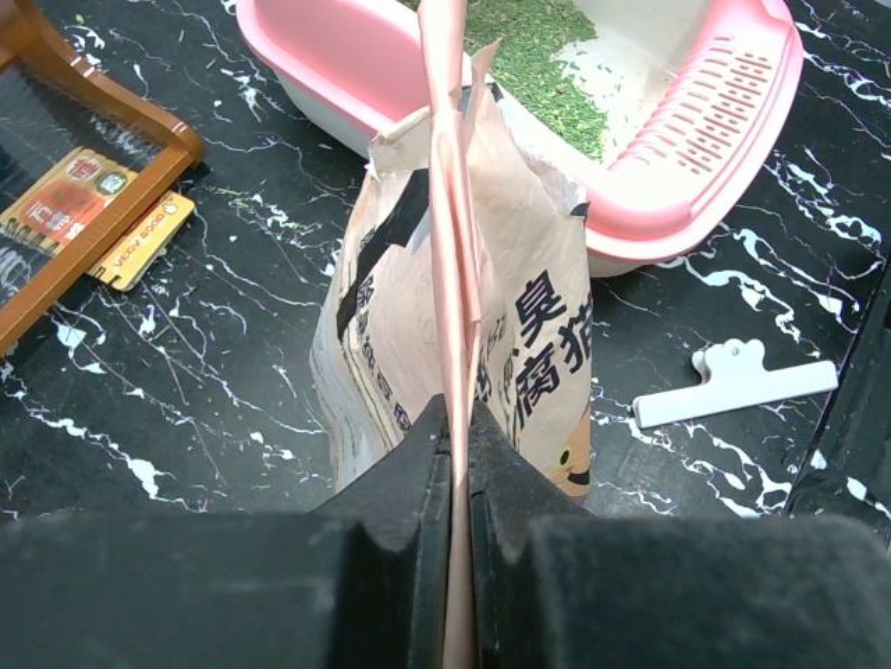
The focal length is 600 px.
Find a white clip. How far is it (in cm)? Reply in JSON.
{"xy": [739, 383], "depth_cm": 40.5}
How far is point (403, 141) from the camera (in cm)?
20.2
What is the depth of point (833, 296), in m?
0.45
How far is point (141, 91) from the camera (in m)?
0.47
